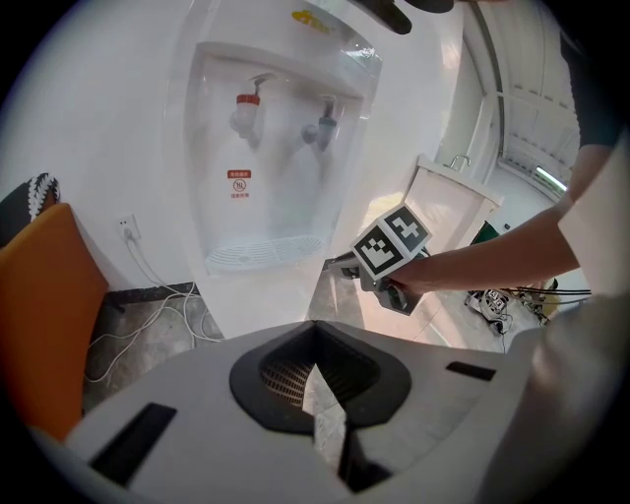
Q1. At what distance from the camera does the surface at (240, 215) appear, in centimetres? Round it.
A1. Approximately 23 centimeters

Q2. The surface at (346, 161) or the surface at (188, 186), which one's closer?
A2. The surface at (188, 186)

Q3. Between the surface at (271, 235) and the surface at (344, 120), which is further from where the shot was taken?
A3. The surface at (271, 235)

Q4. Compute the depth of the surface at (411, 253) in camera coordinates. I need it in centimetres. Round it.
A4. Approximately 15 centimeters

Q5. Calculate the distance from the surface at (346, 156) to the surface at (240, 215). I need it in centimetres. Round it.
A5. Approximately 21 centimeters

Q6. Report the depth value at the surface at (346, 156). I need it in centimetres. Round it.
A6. Approximately 24 centimeters

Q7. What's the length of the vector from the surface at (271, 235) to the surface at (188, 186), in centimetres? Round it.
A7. Approximately 17 centimeters

